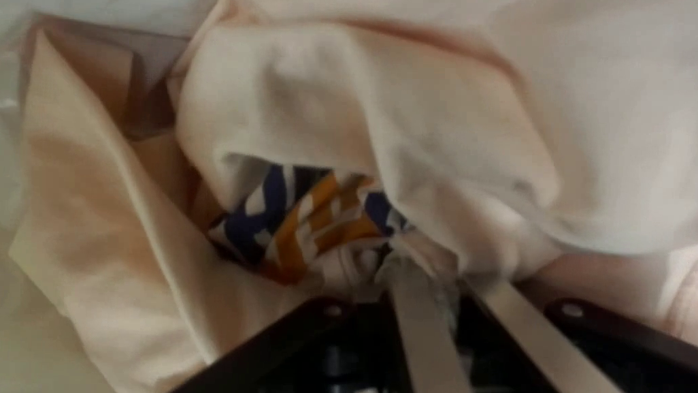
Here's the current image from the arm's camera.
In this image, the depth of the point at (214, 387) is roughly 0.087 meters.
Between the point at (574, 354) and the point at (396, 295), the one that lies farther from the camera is the point at (396, 295).
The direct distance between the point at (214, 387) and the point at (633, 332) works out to 0.092 meters.
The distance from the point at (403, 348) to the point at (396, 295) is 0.027 meters.
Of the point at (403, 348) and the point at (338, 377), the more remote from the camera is the point at (338, 377).
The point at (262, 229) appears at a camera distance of 0.146 meters.
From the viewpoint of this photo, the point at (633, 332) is 0.115 meters away.
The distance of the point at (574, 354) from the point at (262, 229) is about 0.087 meters.
